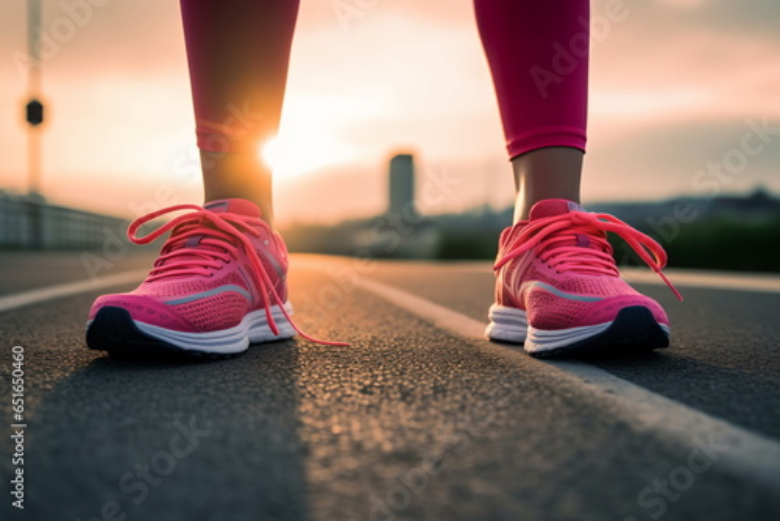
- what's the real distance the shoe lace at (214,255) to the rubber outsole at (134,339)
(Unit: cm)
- 13.7 cm
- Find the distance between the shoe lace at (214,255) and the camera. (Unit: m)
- 0.961 m
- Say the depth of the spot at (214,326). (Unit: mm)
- 903 mm
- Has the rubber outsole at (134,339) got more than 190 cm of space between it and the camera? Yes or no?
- No
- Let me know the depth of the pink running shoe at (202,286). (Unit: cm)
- 92.3 cm
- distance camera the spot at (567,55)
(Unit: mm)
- 1039 mm
